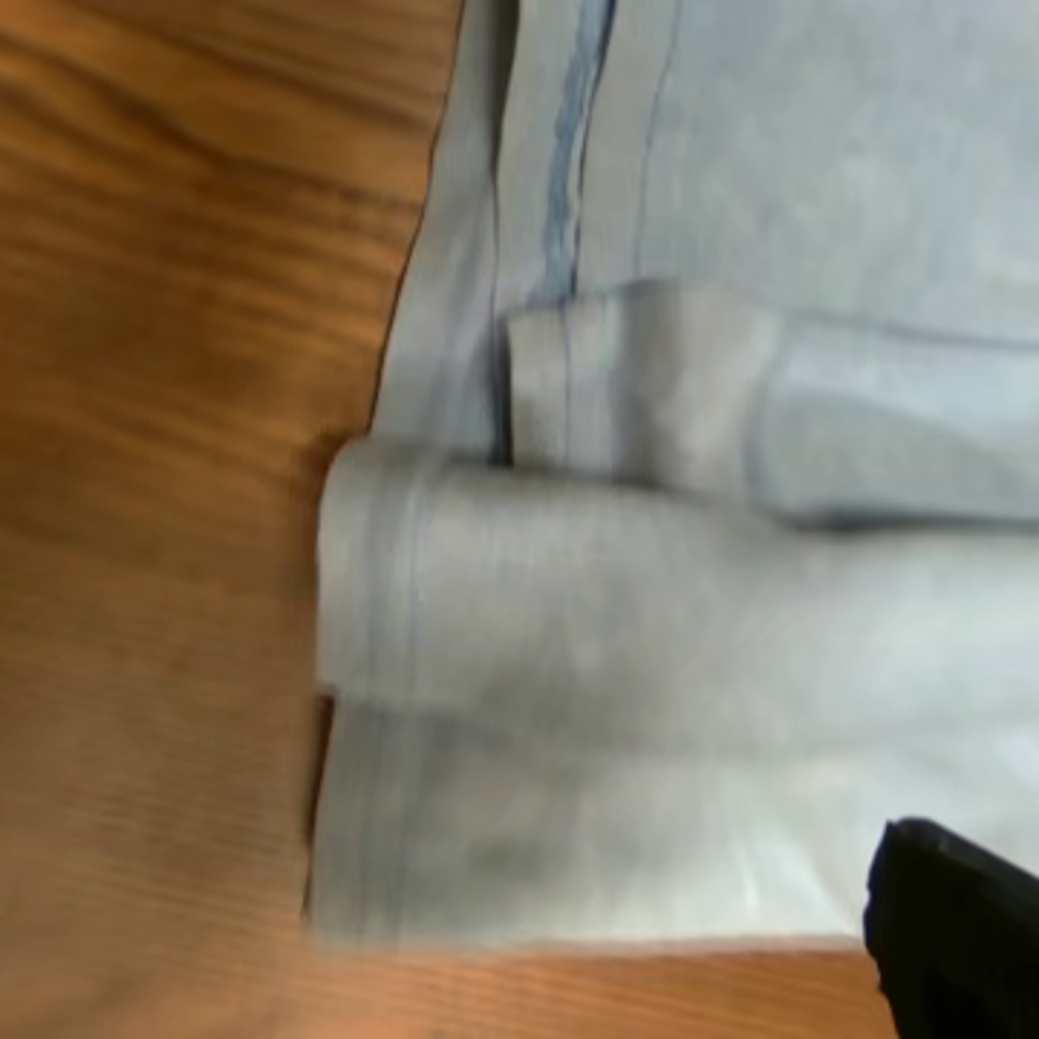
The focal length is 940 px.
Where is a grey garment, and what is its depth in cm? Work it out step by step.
Pixel: (826, 419)
Edges: (917, 516), (941, 336)
Span in the image = √((941 - 917)² + (516 - 336)²) = 182 px
True span ≈ 3.1 cm
Distance = focal length × true span / span in the image = 940 × 3.1 / 182 = 16.0 cm
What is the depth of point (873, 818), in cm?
17.9
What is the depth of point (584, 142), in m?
0.142
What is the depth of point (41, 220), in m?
0.140
